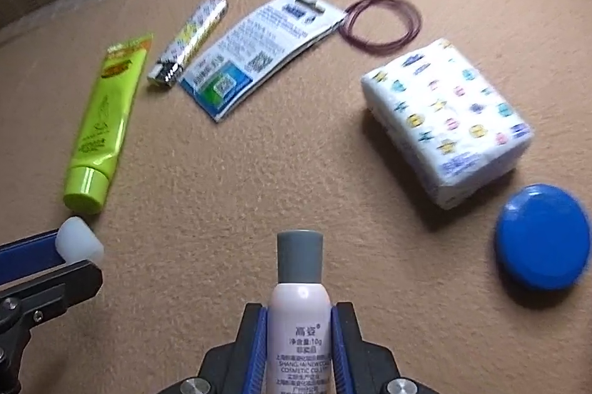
(1) Does nudging the blue lid toward the right edge of the picture mean closing in on the green tube sideways?
Solution: No
(2) If the camera's view of one object were obstructed by the other after lining them up, which would be doing the obstructing, the lighter or the tissue pack?
Solution: The tissue pack
(3) Reading the photo row by row from the top, which of the grey cap at (300, 257) or the green tube would you reach first?
Solution: The green tube
(4) Starting at the green tube in the picture, which horizontal direction leads toward the tissue pack, left or right?
Solution: Right
(5) Camera's view: is rightward or leftward the way to push the printed packet at (261, 51) so it ends up touching the blue lid?
Solution: Rightward
(6) Adding atmospheric haze in post, where far objects fade toward gray, which of the lighter or the tissue pack would keep more of its original color?
Solution: The tissue pack
